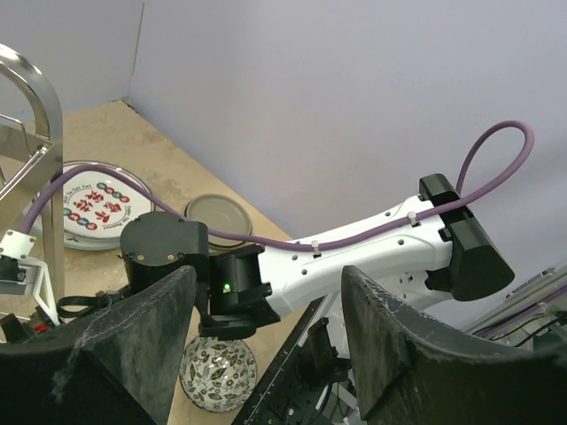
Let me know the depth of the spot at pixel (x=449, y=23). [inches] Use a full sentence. The estimated depth of the spot at pixel (x=449, y=23) from the camera is 21.3 in.
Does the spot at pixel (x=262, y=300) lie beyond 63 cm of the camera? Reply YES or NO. NO
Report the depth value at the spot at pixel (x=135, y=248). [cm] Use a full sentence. Measured from the camera, the spot at pixel (x=135, y=248) is 26.3 cm away.
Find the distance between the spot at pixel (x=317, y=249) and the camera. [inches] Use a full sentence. The estimated depth of the spot at pixel (x=317, y=249) from the camera is 13.1 in.
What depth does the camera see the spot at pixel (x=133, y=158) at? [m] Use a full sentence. The spot at pixel (x=133, y=158) is at a depth of 0.782 m.
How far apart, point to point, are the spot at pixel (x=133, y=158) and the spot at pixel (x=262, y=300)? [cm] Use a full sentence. The segment joining the spot at pixel (x=133, y=158) and the spot at pixel (x=262, y=300) has a length of 60.7 cm.
